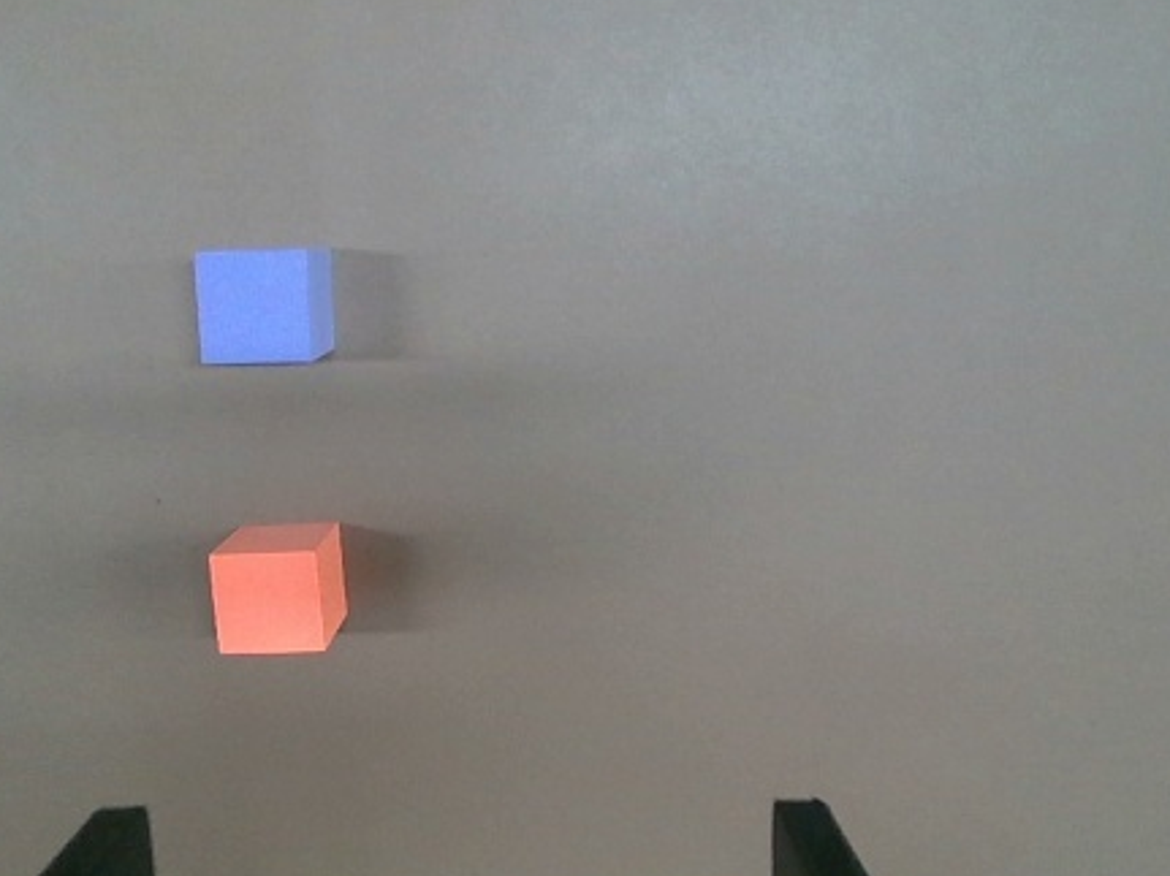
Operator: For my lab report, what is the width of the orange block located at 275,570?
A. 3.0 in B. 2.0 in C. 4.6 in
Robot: A
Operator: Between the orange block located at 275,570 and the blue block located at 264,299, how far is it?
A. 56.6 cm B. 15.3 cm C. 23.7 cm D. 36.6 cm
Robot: B
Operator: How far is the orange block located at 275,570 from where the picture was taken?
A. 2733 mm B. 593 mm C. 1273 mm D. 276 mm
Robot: B
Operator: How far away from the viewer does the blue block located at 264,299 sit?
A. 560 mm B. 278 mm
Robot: A
